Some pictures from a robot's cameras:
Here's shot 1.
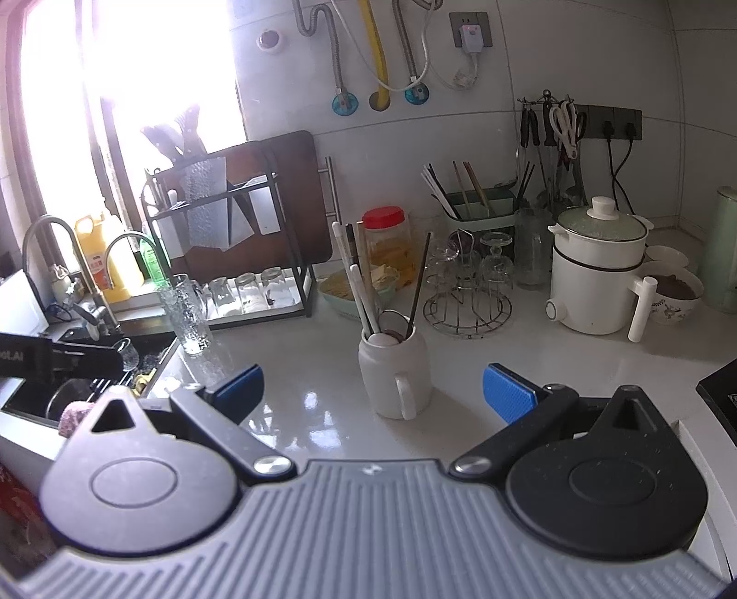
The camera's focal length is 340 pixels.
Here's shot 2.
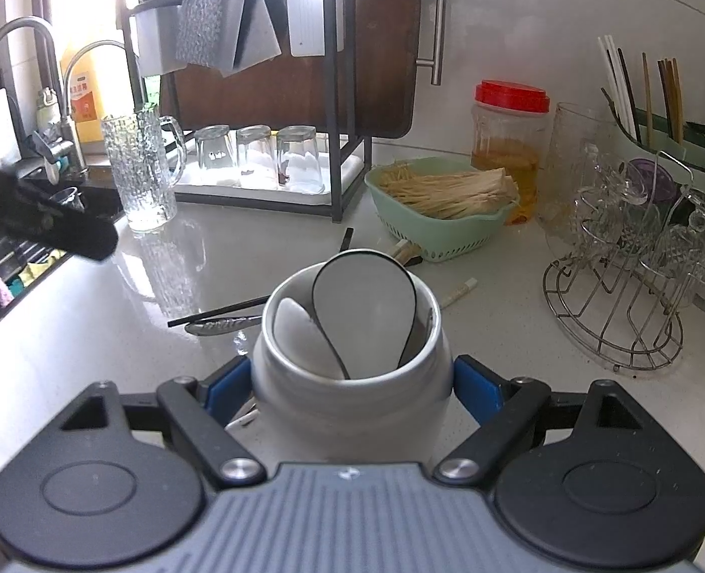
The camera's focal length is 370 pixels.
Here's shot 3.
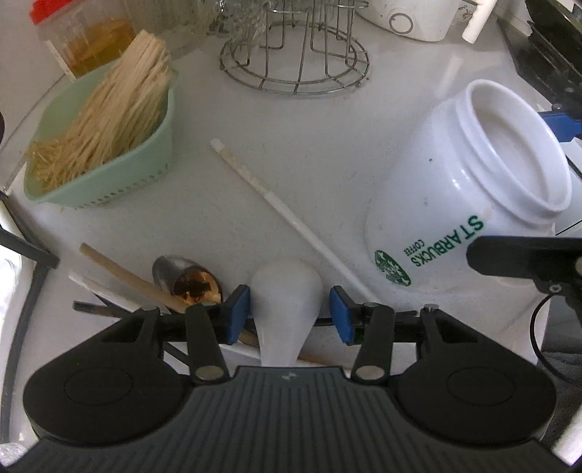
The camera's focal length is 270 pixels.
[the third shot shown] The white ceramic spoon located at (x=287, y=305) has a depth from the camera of 14 cm.
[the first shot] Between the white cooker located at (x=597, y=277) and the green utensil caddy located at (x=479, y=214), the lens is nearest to the white cooker.
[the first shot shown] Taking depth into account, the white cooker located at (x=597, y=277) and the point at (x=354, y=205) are 54 cm apart.
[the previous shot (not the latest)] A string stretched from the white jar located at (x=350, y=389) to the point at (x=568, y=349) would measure 26 cm.
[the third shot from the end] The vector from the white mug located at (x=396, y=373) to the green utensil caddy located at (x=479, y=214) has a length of 46 cm.
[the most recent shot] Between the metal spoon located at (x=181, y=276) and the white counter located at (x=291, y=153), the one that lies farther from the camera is the white counter.
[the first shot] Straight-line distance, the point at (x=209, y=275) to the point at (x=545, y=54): 98 cm.
